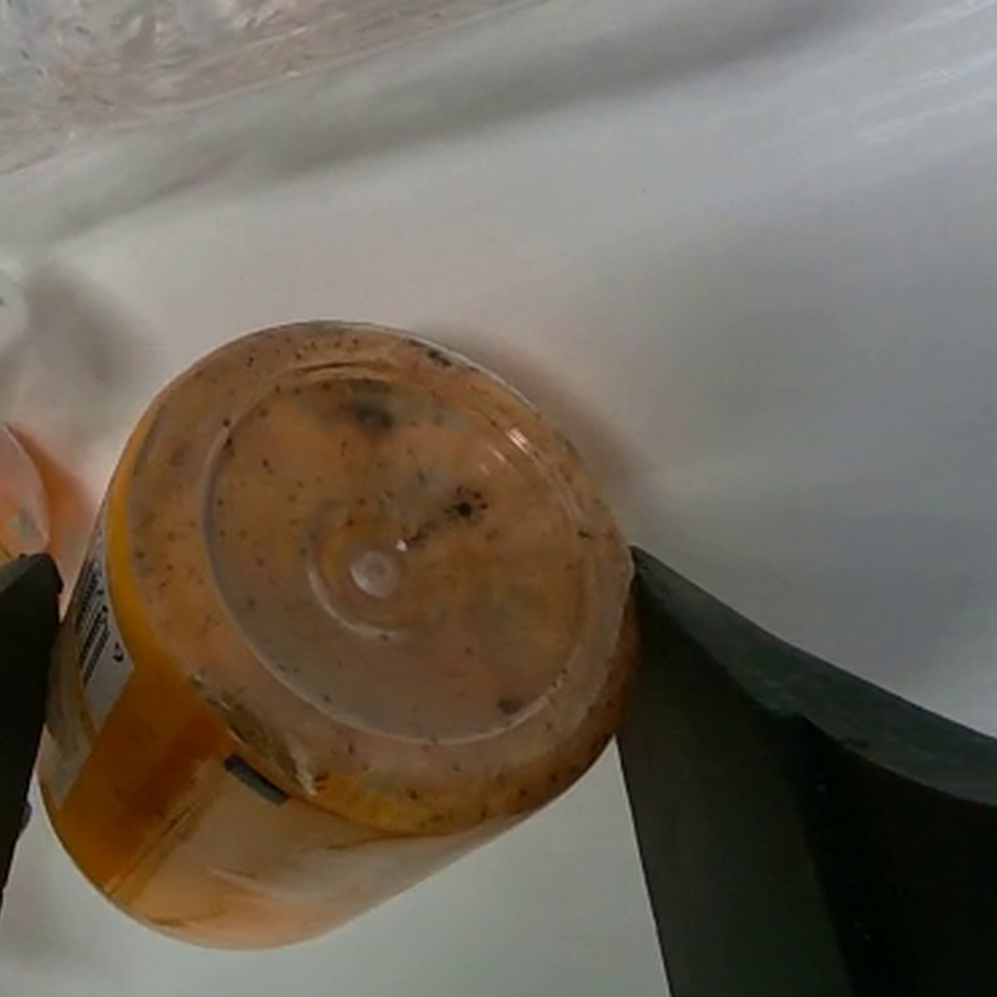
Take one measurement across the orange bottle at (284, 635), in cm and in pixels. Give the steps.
Actual size ≈ 8.0 cm
Edges: (41, 779), (578, 463)
Size in pixels = √((578 − 41)² + (779 − 463)²) = 623 px
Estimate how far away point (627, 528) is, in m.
0.159
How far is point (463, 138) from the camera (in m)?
0.148
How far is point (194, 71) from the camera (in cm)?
16.1
